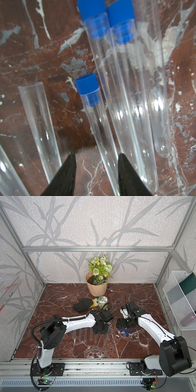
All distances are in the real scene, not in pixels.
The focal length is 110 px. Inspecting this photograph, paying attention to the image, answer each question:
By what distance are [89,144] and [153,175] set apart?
0.266ft

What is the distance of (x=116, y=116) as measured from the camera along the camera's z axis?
0.311ft

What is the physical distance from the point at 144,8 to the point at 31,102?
10.3 centimetres

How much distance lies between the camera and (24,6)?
68 millimetres

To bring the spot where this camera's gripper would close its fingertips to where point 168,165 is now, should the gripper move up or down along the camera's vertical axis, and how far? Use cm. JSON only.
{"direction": "down", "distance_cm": 1.9}

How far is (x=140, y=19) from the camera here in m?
0.075

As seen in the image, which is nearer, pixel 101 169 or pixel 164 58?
pixel 164 58

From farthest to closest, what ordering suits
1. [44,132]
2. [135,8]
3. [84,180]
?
[84,180] → [44,132] → [135,8]

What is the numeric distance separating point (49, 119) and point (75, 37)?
0.063m

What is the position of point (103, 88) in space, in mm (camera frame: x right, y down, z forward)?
(4, -7, 87)

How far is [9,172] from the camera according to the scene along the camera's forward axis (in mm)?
103

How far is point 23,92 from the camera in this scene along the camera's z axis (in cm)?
8.3

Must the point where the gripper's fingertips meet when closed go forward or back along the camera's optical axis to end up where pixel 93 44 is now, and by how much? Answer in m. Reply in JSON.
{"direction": "back", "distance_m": 0.022}

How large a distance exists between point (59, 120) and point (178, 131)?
0.113 metres

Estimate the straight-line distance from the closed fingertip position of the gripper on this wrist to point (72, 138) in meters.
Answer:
0.027

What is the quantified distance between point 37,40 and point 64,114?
54mm

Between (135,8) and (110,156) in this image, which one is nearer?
(135,8)

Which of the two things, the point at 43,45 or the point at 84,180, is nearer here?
the point at 43,45

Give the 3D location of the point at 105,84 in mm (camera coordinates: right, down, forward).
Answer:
(6, -10, 86)

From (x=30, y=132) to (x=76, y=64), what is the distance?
0.067 meters

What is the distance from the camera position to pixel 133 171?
7.3 centimetres

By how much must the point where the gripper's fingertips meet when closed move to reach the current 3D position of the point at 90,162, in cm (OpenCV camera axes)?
(-0.7, 1.0, 1.4)

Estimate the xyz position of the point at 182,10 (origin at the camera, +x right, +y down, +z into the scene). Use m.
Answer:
(0.059, -0.057, 0.077)

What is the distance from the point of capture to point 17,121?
90 millimetres

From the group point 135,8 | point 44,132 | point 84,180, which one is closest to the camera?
point 135,8

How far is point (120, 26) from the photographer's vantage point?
0.067 metres

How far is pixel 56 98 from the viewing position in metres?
0.087
